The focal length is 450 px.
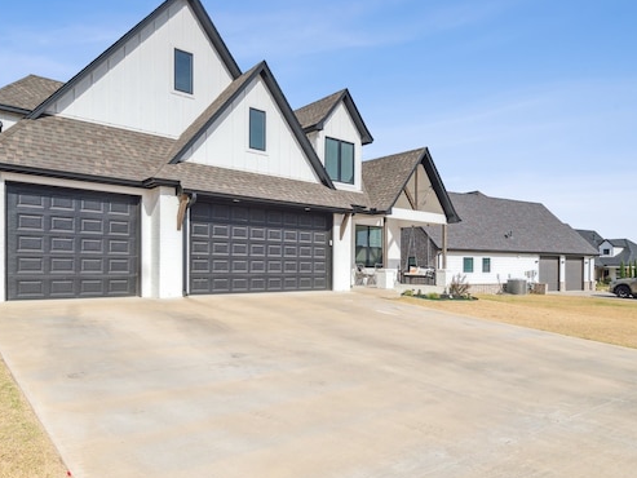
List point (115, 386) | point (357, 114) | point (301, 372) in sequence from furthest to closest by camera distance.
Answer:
point (357, 114)
point (301, 372)
point (115, 386)

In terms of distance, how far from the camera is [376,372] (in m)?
7.43

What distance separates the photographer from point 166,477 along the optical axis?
3.78 meters

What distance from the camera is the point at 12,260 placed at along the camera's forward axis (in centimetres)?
1193

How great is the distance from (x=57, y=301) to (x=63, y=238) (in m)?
1.79

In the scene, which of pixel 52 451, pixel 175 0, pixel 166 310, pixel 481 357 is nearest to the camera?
pixel 52 451

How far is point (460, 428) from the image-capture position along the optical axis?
207 inches

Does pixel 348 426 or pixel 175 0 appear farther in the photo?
pixel 175 0

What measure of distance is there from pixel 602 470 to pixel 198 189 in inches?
481

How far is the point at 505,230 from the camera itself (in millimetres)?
36594

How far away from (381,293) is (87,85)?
1275 centimetres

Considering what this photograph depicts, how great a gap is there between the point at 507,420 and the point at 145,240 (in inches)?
458

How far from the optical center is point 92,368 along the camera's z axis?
6627 millimetres

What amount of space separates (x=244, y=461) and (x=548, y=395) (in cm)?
484

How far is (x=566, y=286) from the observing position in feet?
131

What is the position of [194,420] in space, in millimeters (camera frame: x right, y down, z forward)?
(-1406, 2059, 5070)

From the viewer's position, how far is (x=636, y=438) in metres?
5.25

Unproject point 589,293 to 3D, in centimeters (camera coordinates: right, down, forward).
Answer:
(2153, 437, 3631)

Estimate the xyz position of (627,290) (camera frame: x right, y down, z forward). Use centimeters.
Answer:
(2154, 357, 3196)

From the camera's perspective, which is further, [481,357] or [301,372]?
[481,357]

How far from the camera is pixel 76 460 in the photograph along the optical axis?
3955 mm

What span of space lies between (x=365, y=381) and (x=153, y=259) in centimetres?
909

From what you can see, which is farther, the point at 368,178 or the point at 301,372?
the point at 368,178
